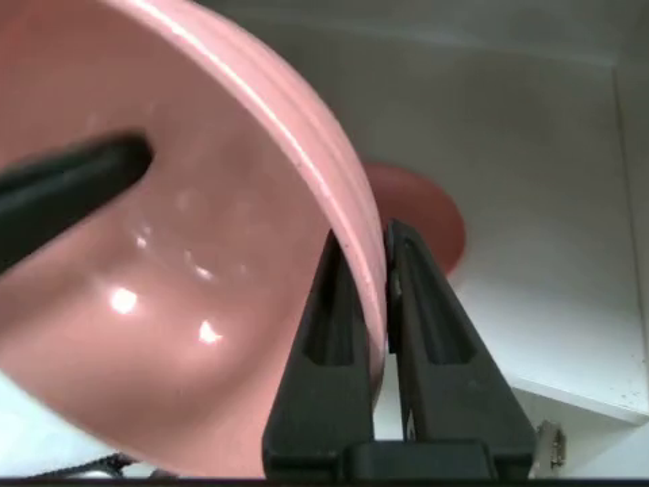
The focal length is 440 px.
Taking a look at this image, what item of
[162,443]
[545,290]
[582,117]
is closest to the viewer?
[162,443]

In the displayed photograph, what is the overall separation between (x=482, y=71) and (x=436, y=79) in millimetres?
55

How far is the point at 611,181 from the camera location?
388 mm

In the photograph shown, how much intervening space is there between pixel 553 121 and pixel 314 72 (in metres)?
0.277

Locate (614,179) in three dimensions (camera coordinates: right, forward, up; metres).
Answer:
(0.264, 0.390, 0.058)

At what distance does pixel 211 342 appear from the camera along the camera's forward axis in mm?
161

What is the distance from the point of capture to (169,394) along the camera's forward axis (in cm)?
15.3

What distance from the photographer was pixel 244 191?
148mm

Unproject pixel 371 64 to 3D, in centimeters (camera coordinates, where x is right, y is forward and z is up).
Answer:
(5.8, 53.9, 21.6)

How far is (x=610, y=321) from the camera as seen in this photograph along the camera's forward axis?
1.010ft

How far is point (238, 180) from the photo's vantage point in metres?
0.146

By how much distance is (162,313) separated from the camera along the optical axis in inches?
6.47

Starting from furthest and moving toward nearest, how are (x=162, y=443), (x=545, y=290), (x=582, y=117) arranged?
1. (x=582, y=117)
2. (x=545, y=290)
3. (x=162, y=443)

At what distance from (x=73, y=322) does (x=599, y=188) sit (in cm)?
41.0

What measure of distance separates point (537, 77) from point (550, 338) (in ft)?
1.077

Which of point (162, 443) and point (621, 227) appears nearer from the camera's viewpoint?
point (162, 443)

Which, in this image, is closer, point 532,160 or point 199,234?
point 199,234

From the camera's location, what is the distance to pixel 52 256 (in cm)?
15.6

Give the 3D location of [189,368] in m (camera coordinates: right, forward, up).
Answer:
(-0.047, 0.158, -0.044)

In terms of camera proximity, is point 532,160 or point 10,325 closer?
point 10,325

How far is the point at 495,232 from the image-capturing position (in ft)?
1.206

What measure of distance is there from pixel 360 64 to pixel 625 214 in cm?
33.6

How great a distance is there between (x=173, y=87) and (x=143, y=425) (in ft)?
0.349
